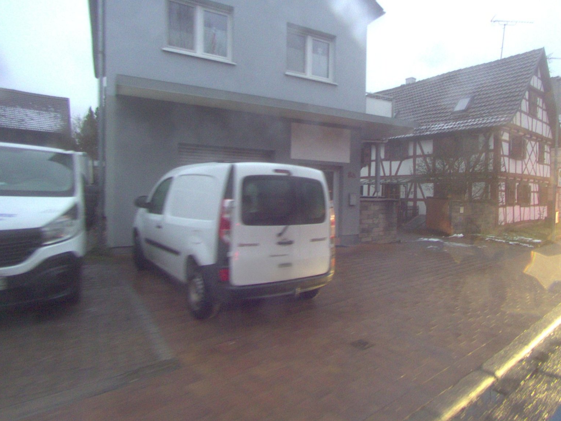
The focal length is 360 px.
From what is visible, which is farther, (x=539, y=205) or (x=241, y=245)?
(x=539, y=205)

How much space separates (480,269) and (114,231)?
776cm

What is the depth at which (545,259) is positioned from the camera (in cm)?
922

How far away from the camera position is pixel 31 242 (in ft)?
12.4

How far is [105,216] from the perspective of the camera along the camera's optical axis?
7.56 m

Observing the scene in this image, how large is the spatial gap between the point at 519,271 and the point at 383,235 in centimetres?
418

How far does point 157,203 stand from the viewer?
5.68 m

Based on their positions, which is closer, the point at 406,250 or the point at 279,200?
the point at 279,200

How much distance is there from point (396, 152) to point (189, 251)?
18.0 m

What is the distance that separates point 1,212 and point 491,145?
52.6 feet

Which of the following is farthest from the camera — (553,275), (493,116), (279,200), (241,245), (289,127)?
(493,116)

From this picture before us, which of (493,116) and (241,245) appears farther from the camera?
(493,116)

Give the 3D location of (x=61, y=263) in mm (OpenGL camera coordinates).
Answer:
(-2322, -540, -3987)

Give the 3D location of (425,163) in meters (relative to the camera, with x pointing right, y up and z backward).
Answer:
(6.52, 2.03, -15.90)

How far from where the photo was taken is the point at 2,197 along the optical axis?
402cm

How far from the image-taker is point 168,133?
7.95m

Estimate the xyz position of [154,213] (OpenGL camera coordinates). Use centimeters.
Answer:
(-192, -4, -566)

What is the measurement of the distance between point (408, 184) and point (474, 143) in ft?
15.8

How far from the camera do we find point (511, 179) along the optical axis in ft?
54.4

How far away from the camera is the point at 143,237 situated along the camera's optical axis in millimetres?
6111

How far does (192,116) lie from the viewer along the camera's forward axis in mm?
8143

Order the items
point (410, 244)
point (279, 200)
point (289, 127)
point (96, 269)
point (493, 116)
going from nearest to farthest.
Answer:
point (279, 200) → point (96, 269) → point (289, 127) → point (410, 244) → point (493, 116)

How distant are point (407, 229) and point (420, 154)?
13.9ft
